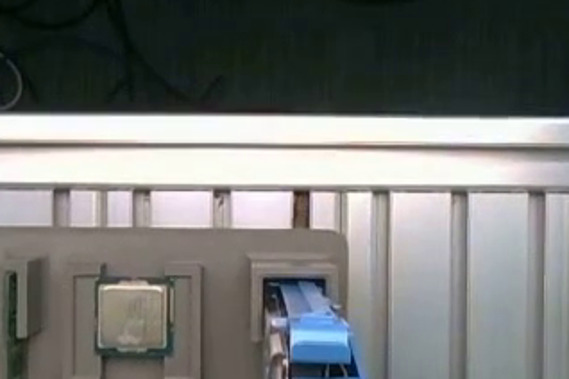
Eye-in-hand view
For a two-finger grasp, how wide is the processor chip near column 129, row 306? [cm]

3.3 cm

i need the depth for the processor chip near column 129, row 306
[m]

0.331 m

